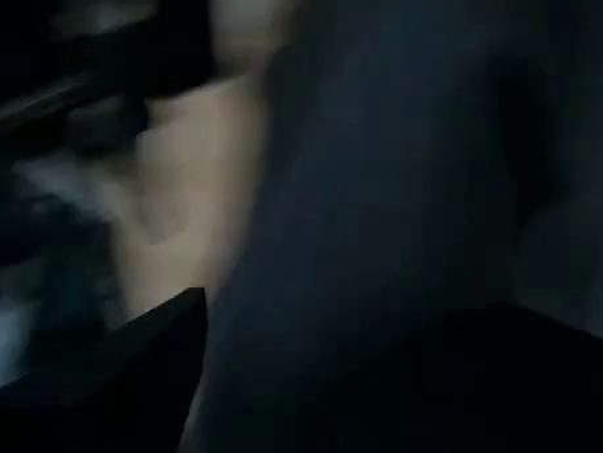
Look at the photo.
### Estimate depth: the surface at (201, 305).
9.9cm.

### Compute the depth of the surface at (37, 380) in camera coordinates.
6.3cm.

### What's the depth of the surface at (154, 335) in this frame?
7.8cm.

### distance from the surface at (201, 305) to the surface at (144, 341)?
2.4cm.

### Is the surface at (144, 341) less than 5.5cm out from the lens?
Nope.

